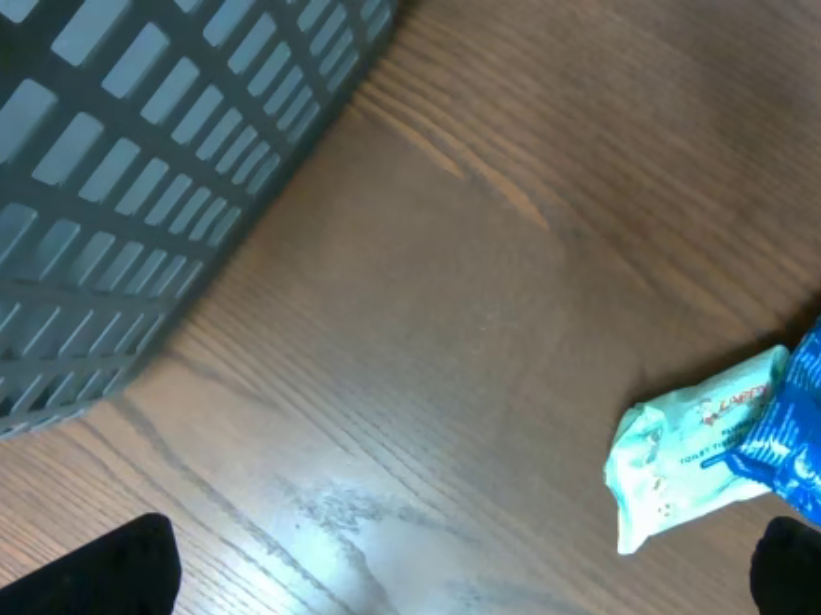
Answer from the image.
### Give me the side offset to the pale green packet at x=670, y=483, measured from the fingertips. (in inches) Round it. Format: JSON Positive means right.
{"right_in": 4}

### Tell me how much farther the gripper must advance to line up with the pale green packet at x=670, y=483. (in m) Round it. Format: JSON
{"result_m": 0.19}

